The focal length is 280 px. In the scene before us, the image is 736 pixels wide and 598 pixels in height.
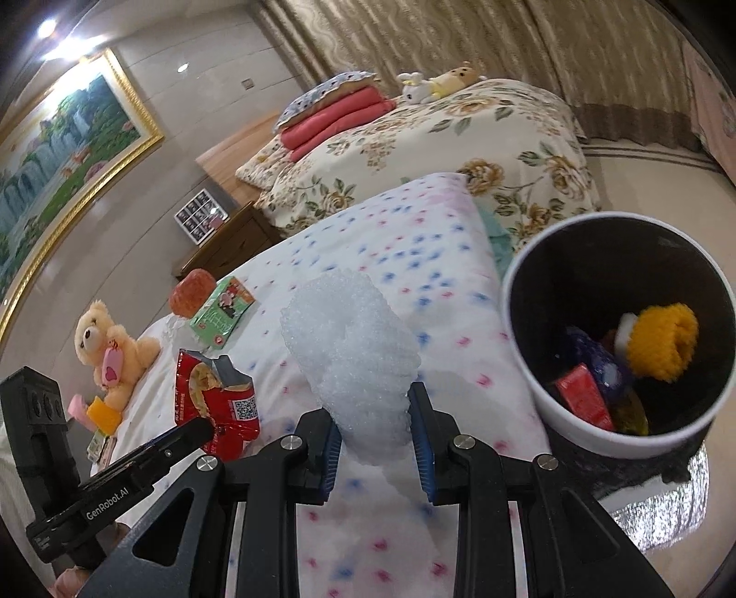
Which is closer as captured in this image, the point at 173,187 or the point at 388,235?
the point at 388,235

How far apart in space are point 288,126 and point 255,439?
149.6 cm

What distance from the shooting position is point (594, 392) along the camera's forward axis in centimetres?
17.5

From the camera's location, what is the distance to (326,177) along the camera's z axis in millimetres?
1055

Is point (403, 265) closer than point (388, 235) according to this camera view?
Yes

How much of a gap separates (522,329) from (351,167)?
982mm

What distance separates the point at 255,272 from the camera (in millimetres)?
425

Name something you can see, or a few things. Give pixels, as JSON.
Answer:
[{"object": "white foam net", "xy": [354, 350]}]

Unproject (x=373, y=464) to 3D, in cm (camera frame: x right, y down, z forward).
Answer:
(0.0, 6.6, 11.4)

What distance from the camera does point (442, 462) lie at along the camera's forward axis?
0.072 meters

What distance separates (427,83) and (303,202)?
0.805 meters

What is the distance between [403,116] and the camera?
2.944ft

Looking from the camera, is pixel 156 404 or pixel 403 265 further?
pixel 156 404

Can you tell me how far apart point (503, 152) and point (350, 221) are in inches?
22.01

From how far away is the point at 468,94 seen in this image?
0.705m

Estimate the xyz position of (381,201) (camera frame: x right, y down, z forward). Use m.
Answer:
(0.009, -0.153, 0.358)

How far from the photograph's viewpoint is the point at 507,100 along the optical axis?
57.9cm

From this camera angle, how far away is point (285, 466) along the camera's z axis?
0.068 meters
